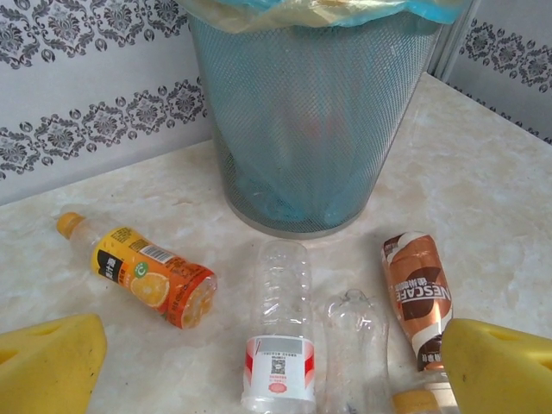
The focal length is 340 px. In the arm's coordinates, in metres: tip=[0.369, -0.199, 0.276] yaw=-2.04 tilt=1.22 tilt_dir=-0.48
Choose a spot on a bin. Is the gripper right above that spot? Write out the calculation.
Bin: at (316, 130)
Where the gripper would land: below the image
Error right in the image ≈ 0.042 m
Error up in the image ≈ 0.227 m
Image right, in the arm's axes = (cos(yaw), sin(yaw)) = (cos(-2.04), sin(-2.04)) = (-0.452, -0.892)
Image up, in the arm's axes = (-sin(yaw), cos(yaw)) = (0.892, -0.452)
Move = error right × image right + error up × image up = 0.042 × (-0.452, -0.892) + 0.227 × (0.892, -0.452) = (0.183, -0.140) m
Target = tip + move = (0.369, -0.199) + (0.183, -0.140) = (0.552, -0.339) m
Distance to move = √(0.183² + (-0.140)²) = 0.230 m
Lined up (within 0.02 m)? 0.230 ≥ 0.02, so no
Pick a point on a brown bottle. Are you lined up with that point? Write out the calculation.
Brown bottle: at (417, 293)
Where the gripper would land: below the image
Error right in the image ≈ 0.149 m
Error up in the image ≈ 0.131 m
Image right, in the arm's axes = (cos(yaw), sin(yaw)) = (cos(-2.04), sin(-2.04)) = (-0.452, -0.892)
Image up, in the arm's axes = (-sin(yaw), cos(yaw)) = (0.892, -0.452)
Move = error right × image right + error up × image up = 0.149 × (-0.452, -0.892) + 0.131 × (0.892, -0.452) = (0.050, -0.192) m
Target = tip + move = (0.369, -0.199) + (0.050, -0.192) = (0.419, -0.391) m
Distance to move = √(0.050² + (-0.192)²) = 0.198 m
Lined up (within 0.02 m)? 0.198 ≥ 0.02, so no
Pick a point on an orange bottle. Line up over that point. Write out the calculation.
Orange bottle: at (151, 276)
Where the gripper would land: below the image
Error right in the image ≈ -0.112 m
Error up in the image ≈ 0.142 m
Image right, in the arm's axes = (cos(yaw), sin(yaw)) = (cos(-2.04), sin(-2.04)) = (-0.452, -0.892)
Image up, in the arm's axes = (-sin(yaw), cos(yaw)) = (0.892, -0.452)
Move = error right × image right + error up × image up = -0.112 × (-0.452, -0.892) + 0.142 × (0.892, -0.452) = (0.177, 0.036) m
Target = tip + move = (0.369, -0.199) + (0.177, 0.036) = (0.546, -0.163) m
Distance to move = √(0.177² + 0.036²) = 0.181 m
Lined up before moving (within 0.02 m)? 0.181 ≥ 0.02, so no
